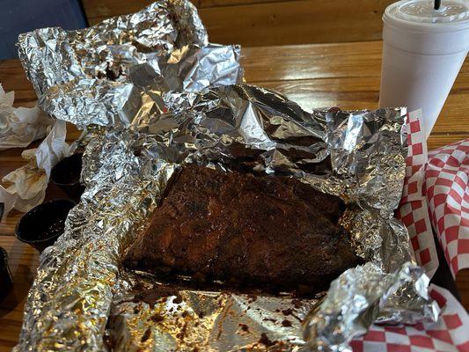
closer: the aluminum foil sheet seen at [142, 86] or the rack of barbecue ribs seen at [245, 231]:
The rack of barbecue ribs.
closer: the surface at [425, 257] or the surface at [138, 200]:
The surface at [425, 257].
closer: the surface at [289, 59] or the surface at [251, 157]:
The surface at [251, 157].
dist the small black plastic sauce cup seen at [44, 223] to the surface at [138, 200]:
4 in.
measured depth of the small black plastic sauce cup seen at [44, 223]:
21 in.
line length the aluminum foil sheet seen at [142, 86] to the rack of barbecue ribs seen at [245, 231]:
11 in.
